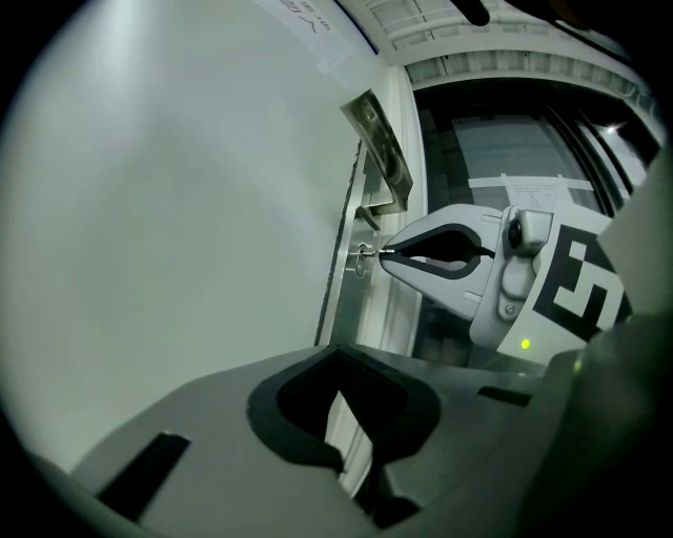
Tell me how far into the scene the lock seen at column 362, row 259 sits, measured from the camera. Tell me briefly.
It's roughly 18.3 centimeters from the lens.
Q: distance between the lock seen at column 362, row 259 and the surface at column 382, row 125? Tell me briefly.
That's roughly 13.2 centimeters.
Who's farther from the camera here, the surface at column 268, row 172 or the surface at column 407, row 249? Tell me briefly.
The surface at column 407, row 249, I'd say.
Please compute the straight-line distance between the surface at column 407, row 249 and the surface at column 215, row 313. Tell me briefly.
Somewhere around 15.9 centimeters.
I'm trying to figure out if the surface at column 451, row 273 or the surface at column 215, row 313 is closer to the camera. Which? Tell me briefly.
The nearer one is the surface at column 215, row 313.
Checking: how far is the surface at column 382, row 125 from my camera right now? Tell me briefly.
About 9.2 centimeters from the camera.
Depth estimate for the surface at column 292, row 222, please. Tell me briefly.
12.2 centimeters.
